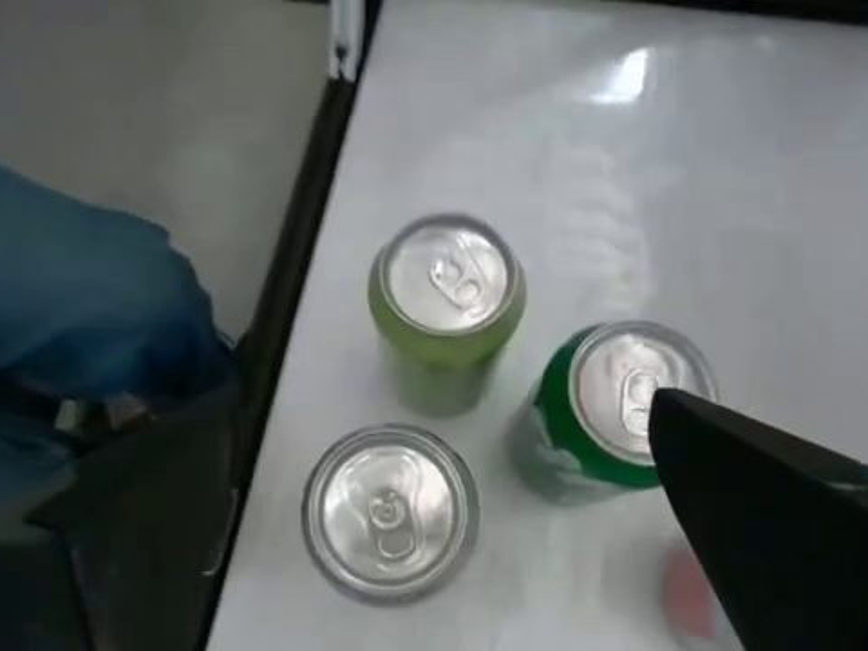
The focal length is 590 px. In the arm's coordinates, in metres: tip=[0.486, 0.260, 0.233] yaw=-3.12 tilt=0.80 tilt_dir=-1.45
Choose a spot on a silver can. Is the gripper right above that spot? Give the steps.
Silver can: pixel (391, 509)
Spot straight below the gripper: (455, 507)
Gap right in the picture ≈ -0.022 m
Gap up in the picture ≈ -0.001 m
Picture right, in the arm's axes = (cos(yaw), sin(yaw)) = (cos(-3.12), sin(-3.12)) = (-1.000, -0.022)
Picture up, in the arm's axes = (-sin(yaw), cos(yaw)) = (0.022, -1.000)
Move = gap right × picture right + gap up × picture up = -0.022 × (-1.000, -0.022) + (-0.001) × (0.022, -1.000) = (0.022, 0.001) m
Target = tip + move = (0.486, 0.260) + (0.022, 0.001) = (0.508, 0.261) m
Length of the move = √(0.022² + 0.001²) = 0.022 m
Lined up (within 0.02 m)? 0.022 ≥ 0.02, so no
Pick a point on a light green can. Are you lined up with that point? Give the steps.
Light green can: pixel (445, 297)
Spot straight below the gripper: (455, 507)
Gap right in the picture ≈ 0.000 m
Gap up in the picture ≈ 0.080 m
Picture right, in the arm's axes = (cos(yaw), sin(yaw)) = (cos(-3.12), sin(-3.12)) = (-1.000, -0.022)
Picture up, in the arm's axes = (-sin(yaw), cos(yaw)) = (0.022, -1.000)
Move = gap right × picture right + gap up × picture up = 0.000 × (-1.000, -0.022) + 0.080 × (0.022, -1.000) = (0.002, -0.080) m
Target = tip + move = (0.486, 0.260) + (0.002, -0.080) = (0.488, 0.180) m
Length of the move = √(0.002² + (-0.080)²) = 0.080 m
Lined up (within 0.02 m)? 0.080 ≥ 0.02, so no
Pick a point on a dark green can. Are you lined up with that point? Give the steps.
Dark green can: pixel (601, 413)
Spot straight below the gripper: (455, 507)
Gap right in the picture ≈ 0.054 m
Gap up in the picture ≈ 0.033 m
Picture right, in the arm's axes = (cos(yaw), sin(yaw)) = (cos(-3.12), sin(-3.12)) = (-1.000, -0.022)
Picture up, in the arm's axes = (-sin(yaw), cos(yaw)) = (0.022, -1.000)
Move = gap right × picture right + gap up × picture up = 0.054 × (-1.000, -0.022) + 0.033 × (0.022, -1.000) = (-0.053, -0.034) m
Target = tip + move = (0.486, 0.260) + (-0.053, -0.034) = (0.433, 0.226) m
Length of the move = √((-0.053)² + (-0.034)²) = 0.063 m
Lined up (within 0.02 m)? 0.063 ≥ 0.02, so no
